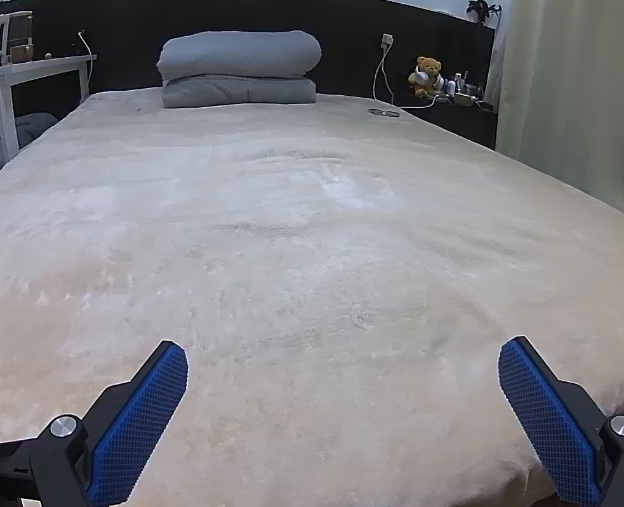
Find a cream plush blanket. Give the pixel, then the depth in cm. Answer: (280, 259), 44.8 centimeters
